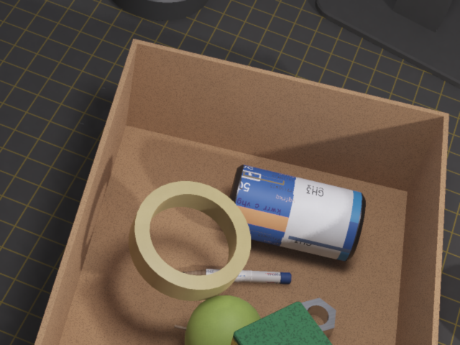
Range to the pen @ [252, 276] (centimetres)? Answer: It's 98.3 cm away.
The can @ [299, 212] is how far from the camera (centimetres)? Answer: I'd estimate 97.3 cm.
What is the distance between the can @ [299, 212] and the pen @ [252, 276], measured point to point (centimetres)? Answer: I get 7.3 cm.
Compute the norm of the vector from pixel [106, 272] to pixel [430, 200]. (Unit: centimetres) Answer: Best guess: 29.9 cm.
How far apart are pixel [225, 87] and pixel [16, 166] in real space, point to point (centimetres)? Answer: My estimate is 21.4 cm.
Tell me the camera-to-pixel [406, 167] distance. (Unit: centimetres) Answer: Roughly 105.9 cm from the viewpoint.
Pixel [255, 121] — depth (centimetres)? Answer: About 104.5 cm from the camera.
